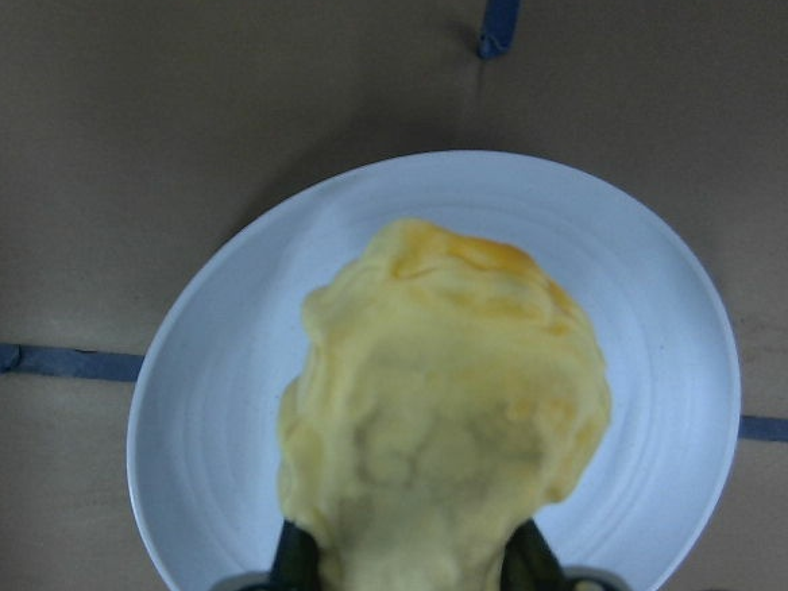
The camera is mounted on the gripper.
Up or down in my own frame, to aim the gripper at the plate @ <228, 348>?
In the gripper frame, pointing straight at the plate @ <228, 348> requires the gripper to move up.

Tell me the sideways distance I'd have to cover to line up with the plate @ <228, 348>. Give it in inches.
Relative to the jaws, the side-to-side position of the plate @ <228, 348> is 2.1 inches left.

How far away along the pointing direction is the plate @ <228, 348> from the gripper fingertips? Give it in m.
In the pointing direction, the distance still to close between the jaws and the plate @ <228, 348> is 0.042 metres.

